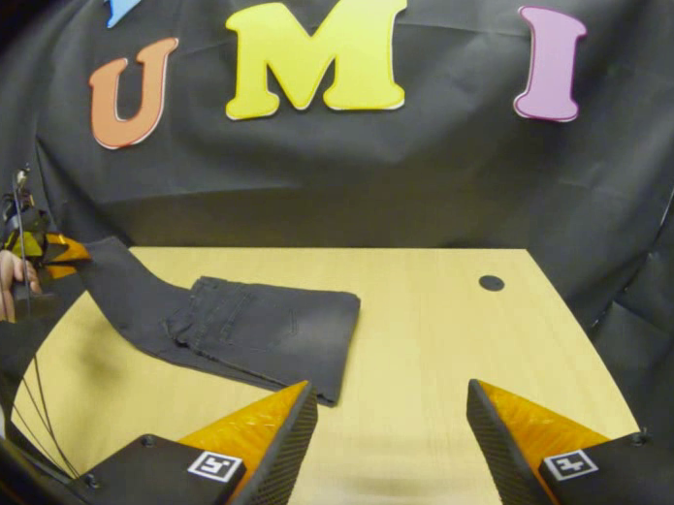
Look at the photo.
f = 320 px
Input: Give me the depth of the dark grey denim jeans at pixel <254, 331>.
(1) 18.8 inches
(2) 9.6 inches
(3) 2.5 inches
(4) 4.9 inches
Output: (1)
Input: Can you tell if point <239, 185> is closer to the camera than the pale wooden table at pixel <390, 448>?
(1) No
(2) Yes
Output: (1)
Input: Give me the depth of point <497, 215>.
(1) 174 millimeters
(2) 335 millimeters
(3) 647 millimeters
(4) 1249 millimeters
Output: (3)
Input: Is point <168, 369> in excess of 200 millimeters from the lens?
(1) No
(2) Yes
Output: (2)
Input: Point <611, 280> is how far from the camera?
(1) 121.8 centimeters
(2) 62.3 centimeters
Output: (2)
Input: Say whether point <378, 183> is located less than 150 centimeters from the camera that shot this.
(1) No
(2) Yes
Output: (2)
